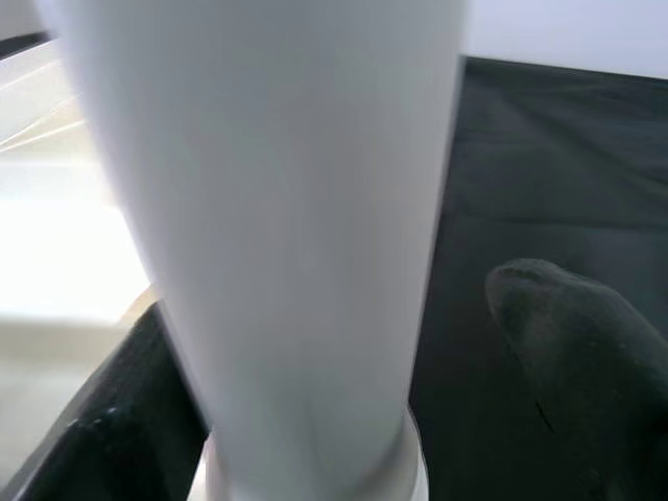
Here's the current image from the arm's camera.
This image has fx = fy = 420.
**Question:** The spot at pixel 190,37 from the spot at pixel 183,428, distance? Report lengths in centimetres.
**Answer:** 6.7 cm

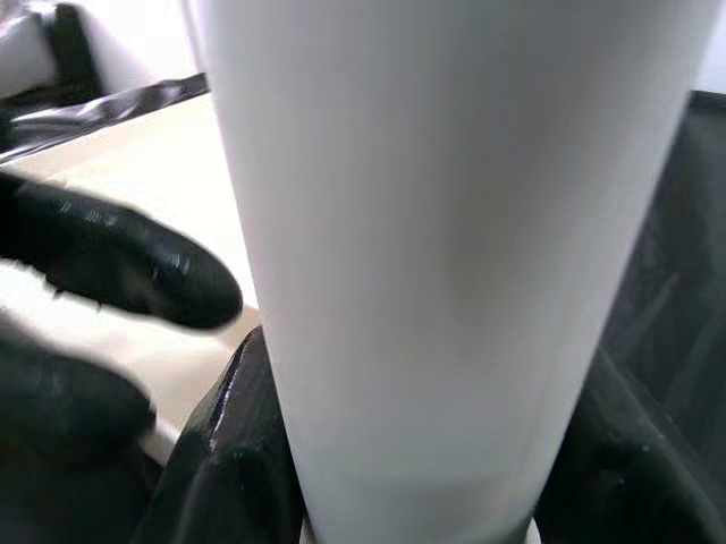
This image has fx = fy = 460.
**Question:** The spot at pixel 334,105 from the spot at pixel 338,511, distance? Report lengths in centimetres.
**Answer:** 5.1 cm

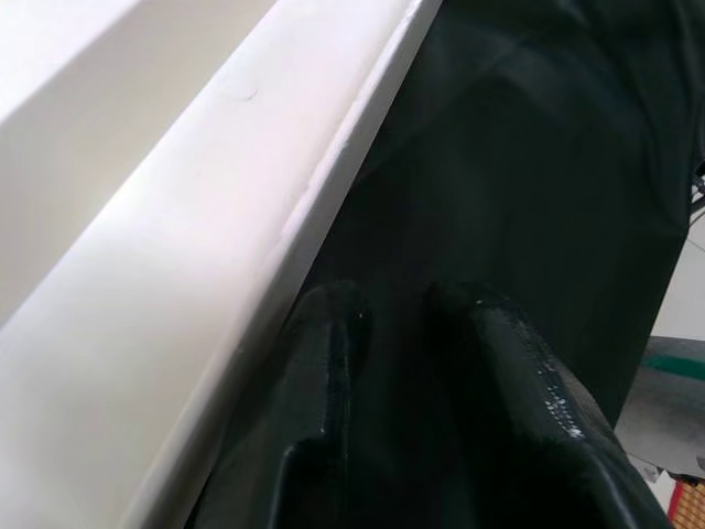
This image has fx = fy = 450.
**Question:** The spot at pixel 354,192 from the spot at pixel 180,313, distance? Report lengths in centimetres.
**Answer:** 5.7 cm

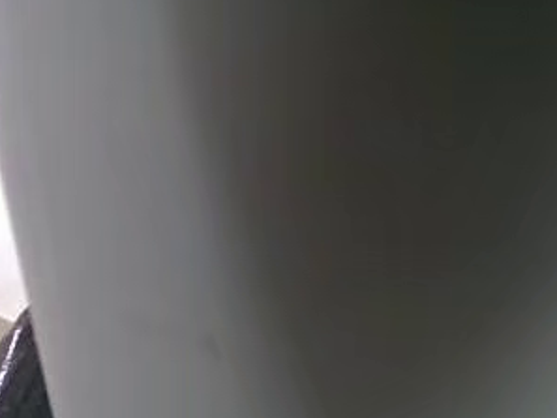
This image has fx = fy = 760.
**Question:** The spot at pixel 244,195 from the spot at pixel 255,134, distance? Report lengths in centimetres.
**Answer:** 0.5 cm

